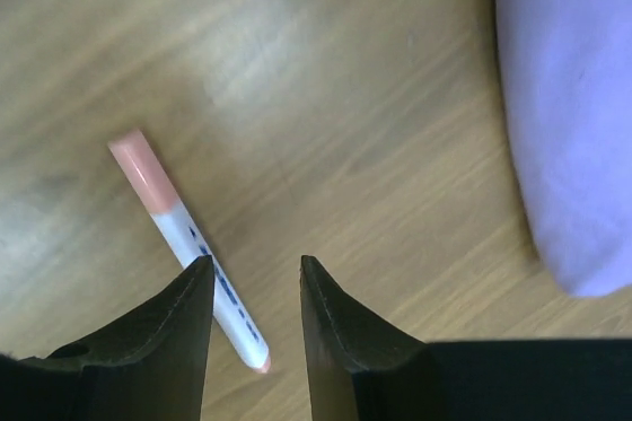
If the robot picked up the orange-pink cap seen at x=146, y=173, it would carry it to the purple cloth seen at x=570, y=104 by moving it to the right in the frame.
Vertical direction of the purple cloth seen at x=570, y=104 from the orange-pink cap seen at x=146, y=173 in the frame: up
